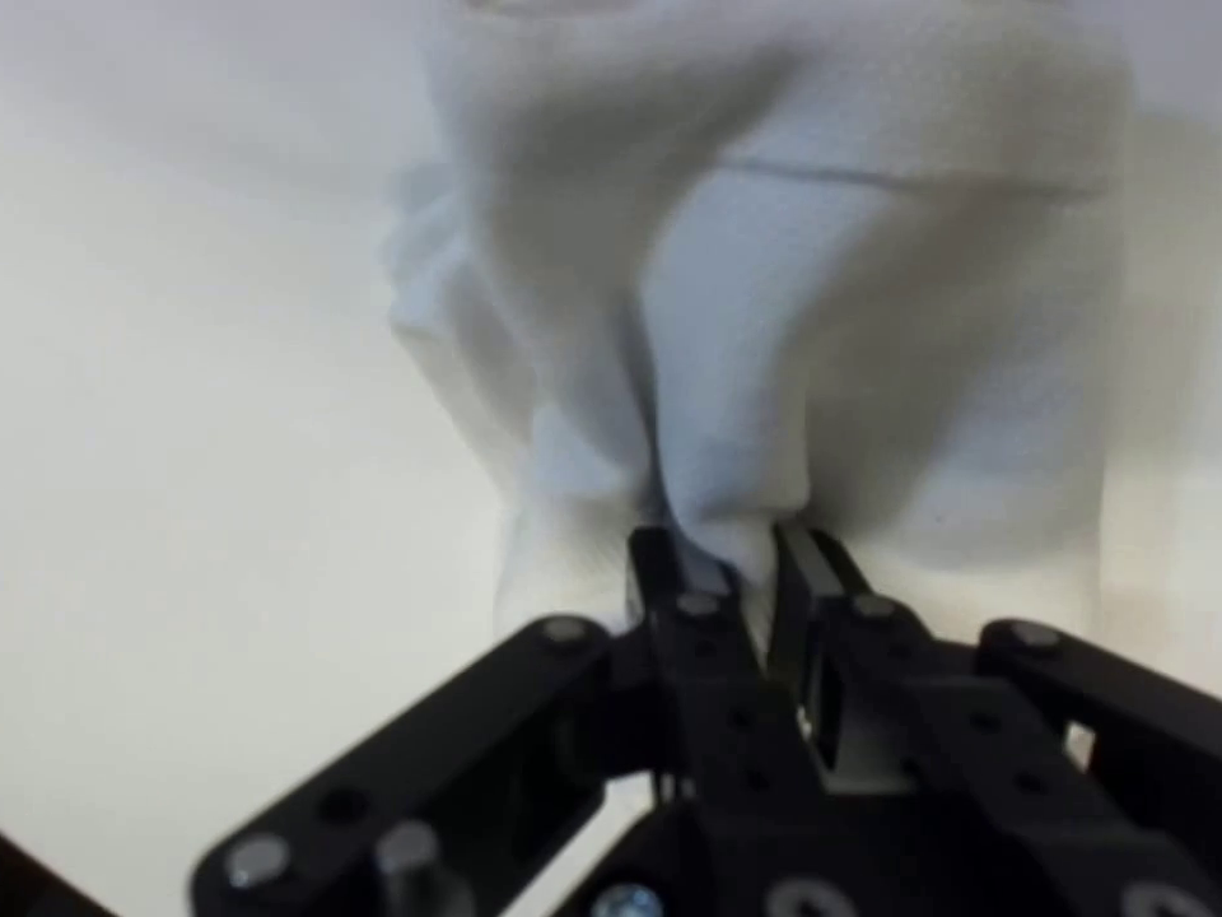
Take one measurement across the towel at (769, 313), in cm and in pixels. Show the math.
Physical size ≈ 12.1 cm
Opposite edges: (394, 307), (1106, 320)
Size in pixels = √((1106 − 394)² + (320 − 307)²) = 712 px
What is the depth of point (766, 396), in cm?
14.9
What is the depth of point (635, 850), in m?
0.09
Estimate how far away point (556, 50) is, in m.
0.14
